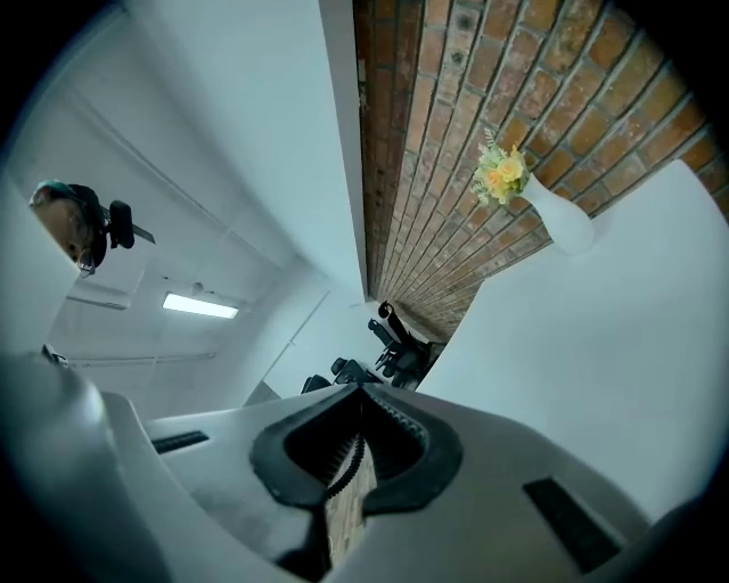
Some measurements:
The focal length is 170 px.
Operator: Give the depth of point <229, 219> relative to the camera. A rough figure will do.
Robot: Depth: 156 cm.
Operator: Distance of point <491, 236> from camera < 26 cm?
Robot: no
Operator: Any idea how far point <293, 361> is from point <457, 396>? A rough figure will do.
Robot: Roughly 309 cm.
